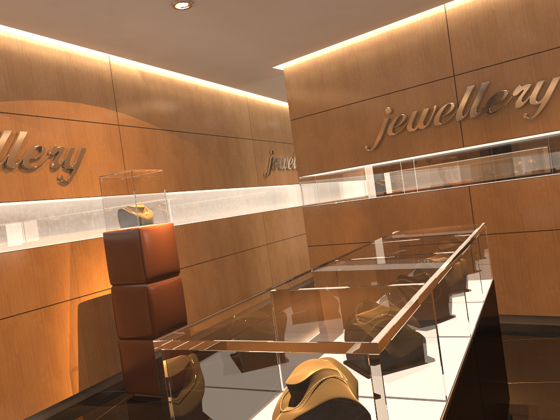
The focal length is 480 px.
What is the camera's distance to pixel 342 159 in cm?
592

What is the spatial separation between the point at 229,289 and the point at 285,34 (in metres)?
3.37

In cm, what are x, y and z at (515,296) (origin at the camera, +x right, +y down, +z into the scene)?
(236, 87, 485)

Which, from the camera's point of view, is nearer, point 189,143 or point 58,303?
point 58,303

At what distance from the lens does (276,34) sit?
16.8 ft

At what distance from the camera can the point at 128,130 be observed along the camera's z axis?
527cm

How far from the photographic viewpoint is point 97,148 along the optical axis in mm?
4865

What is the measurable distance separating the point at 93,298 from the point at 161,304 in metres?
0.82

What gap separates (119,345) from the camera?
4.35m

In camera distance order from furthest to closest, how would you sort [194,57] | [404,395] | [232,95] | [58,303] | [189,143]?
[232,95] > [189,143] > [194,57] > [58,303] > [404,395]

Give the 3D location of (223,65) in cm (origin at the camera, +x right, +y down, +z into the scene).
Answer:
(-69, -177, 594)

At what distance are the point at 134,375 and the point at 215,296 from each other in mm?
2100

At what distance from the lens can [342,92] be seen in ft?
19.2

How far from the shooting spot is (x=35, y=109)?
430 centimetres

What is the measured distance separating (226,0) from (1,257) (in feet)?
9.19

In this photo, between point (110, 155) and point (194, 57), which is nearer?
point (110, 155)

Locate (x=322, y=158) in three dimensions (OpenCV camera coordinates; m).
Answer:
(0.54, -0.64, 6.09)

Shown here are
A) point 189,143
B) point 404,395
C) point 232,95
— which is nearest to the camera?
point 404,395

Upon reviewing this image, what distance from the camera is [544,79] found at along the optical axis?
14.8 ft

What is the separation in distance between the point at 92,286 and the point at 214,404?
12.5 feet

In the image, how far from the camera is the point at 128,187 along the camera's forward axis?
4.20m

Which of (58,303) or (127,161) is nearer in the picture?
(58,303)

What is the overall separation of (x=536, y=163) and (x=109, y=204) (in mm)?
3994
